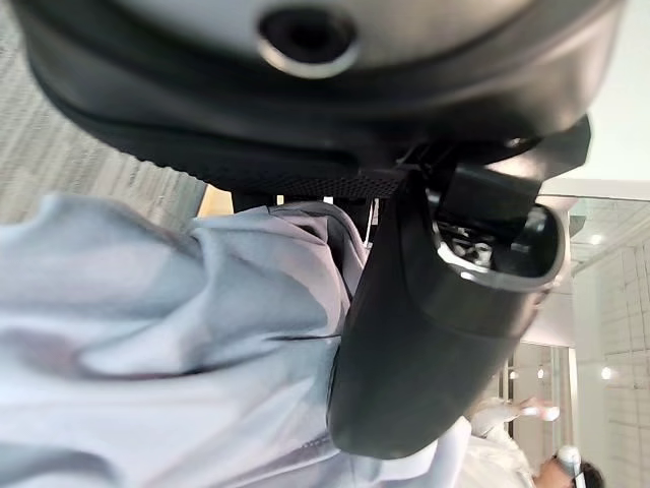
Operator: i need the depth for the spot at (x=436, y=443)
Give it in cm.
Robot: 12 cm
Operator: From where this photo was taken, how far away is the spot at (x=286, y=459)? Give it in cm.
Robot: 10 cm
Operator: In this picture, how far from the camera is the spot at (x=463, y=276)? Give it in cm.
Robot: 6 cm
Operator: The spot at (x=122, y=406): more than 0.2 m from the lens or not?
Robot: no
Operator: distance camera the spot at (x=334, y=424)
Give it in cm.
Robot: 10 cm
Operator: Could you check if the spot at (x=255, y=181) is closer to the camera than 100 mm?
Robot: yes
